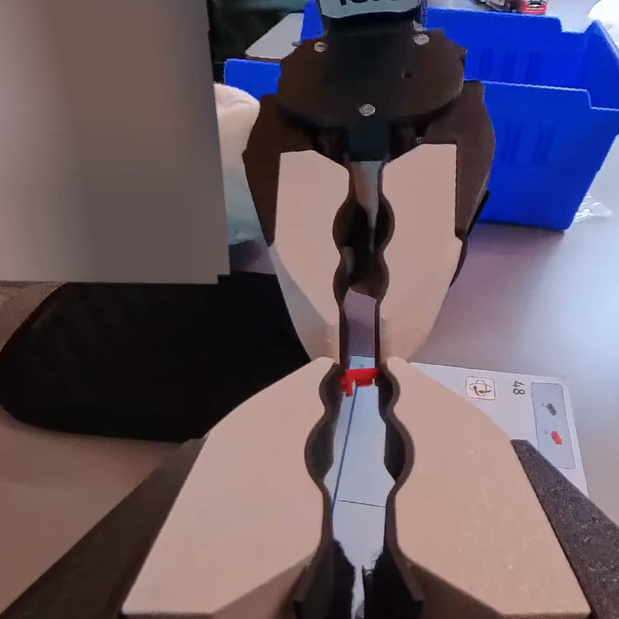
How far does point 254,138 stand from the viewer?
19.9 centimetres

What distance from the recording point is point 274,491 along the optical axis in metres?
0.079

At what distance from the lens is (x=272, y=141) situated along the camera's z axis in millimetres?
196

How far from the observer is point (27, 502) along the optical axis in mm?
216

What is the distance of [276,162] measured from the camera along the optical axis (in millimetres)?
190

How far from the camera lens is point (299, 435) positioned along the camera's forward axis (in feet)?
0.308

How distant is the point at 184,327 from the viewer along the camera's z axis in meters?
0.276

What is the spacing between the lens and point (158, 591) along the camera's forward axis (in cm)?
6.3
